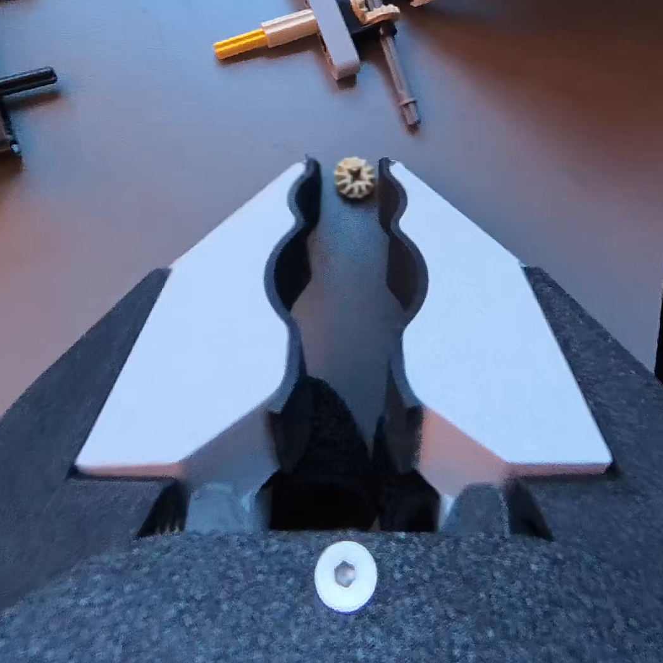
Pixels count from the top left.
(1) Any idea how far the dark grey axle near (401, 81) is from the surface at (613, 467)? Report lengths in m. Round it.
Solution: It's about 0.12 m.
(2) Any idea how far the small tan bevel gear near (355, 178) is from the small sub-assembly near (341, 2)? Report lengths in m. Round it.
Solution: It's about 0.06 m.
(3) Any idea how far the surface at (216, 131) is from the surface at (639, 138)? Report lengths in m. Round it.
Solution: It's about 0.15 m.
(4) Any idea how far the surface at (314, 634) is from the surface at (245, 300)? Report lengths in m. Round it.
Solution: It's about 0.05 m.
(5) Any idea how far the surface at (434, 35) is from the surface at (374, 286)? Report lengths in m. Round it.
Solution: It's about 0.09 m.
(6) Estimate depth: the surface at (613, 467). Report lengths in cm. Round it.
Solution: It's 7 cm away.
